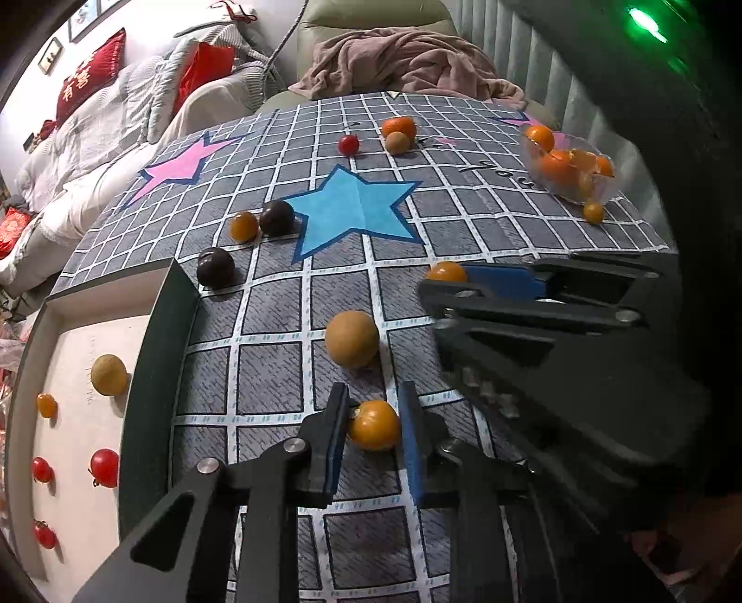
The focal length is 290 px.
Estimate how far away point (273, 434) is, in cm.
11.8
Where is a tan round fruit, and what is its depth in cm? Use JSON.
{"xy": [351, 336], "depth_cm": 12.3}
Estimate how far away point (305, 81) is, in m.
0.630
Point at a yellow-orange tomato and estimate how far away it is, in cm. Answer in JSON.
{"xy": [395, 124], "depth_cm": 25.7}
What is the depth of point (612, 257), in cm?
9.5
